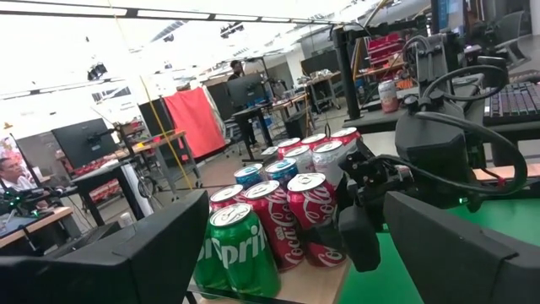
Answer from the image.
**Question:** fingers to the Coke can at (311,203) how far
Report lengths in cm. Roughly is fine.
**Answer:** 24 cm.

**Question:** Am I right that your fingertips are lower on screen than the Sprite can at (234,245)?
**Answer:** No.

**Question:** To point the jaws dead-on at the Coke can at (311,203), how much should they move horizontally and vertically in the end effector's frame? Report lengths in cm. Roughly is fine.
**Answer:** Right by 4 cm and down by 12 cm.

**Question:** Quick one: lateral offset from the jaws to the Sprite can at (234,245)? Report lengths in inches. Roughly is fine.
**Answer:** Left by 2 in.

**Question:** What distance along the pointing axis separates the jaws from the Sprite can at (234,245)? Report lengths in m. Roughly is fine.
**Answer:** 0.17 m.

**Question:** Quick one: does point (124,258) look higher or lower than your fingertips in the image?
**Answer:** Lower.

